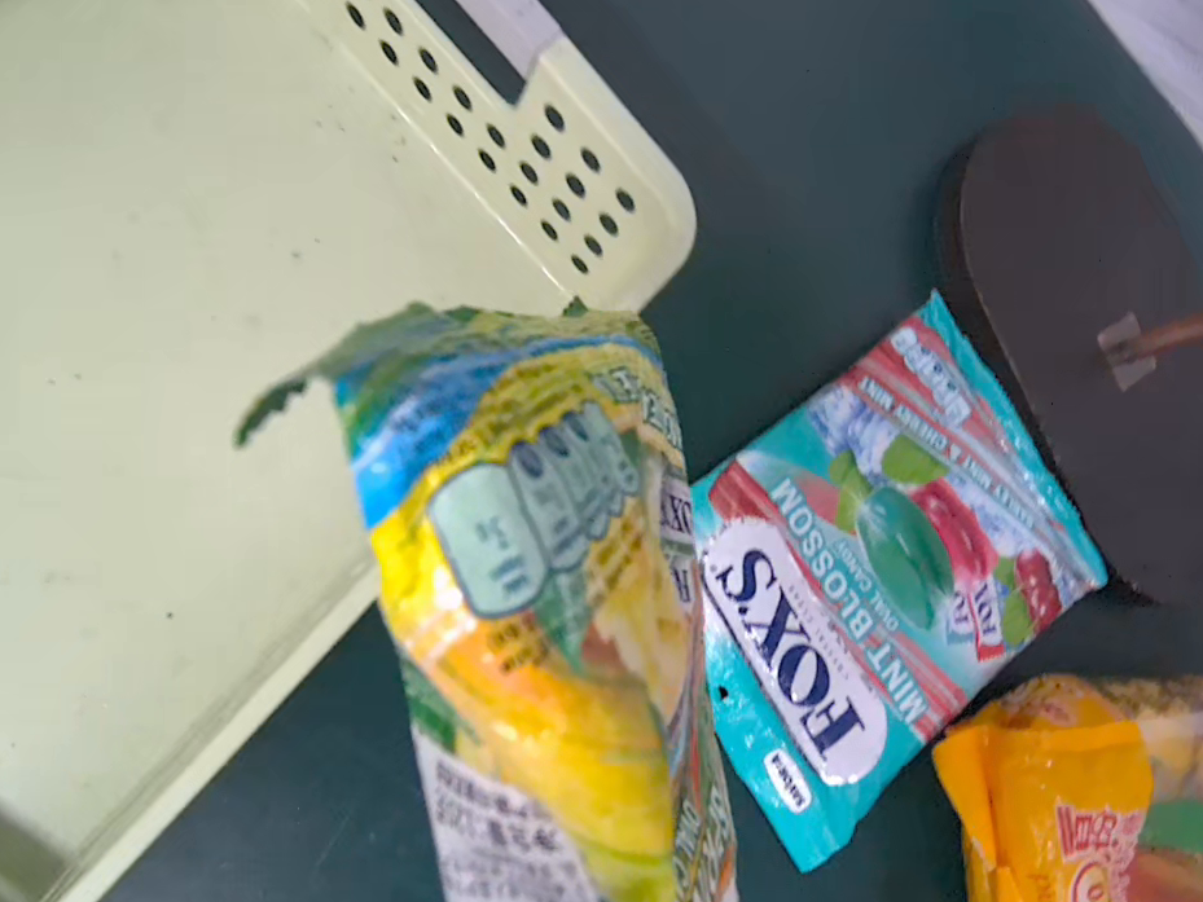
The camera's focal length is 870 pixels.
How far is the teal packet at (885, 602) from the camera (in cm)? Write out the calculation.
Physical size ≈ 12.8 cm
Opposite edges: (755, 441), (967, 702)
Size in the image = √((967 - 755)² + (702 - 441)²) = 336 px
Depth = focal length · physical size / size in the image = 870 · 12.8 / 336 = 33.1 cm
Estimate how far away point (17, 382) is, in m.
0.260
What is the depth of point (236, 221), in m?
0.281
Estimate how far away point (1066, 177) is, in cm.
38.9
